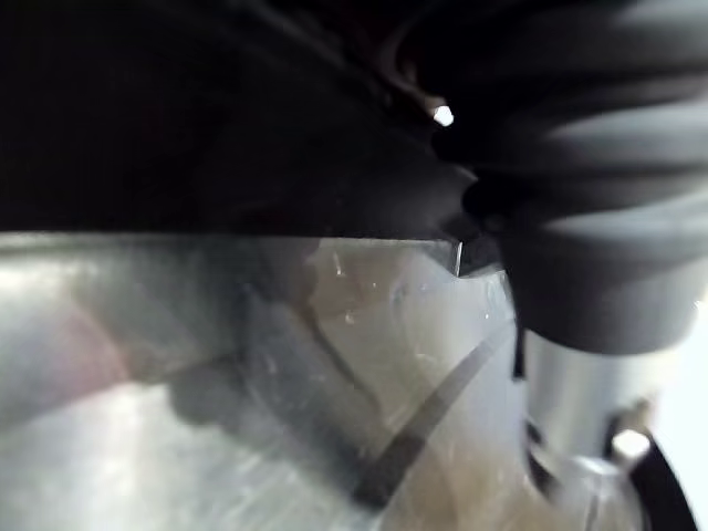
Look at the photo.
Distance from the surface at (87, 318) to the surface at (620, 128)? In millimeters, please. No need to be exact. 228 mm.
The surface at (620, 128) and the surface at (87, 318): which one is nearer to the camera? The surface at (620, 128).
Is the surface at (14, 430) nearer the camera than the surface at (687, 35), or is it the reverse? The surface at (687, 35).
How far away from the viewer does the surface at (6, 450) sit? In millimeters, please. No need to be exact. 129 mm.
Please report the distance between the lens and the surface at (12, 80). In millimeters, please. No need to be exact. 111 mm.
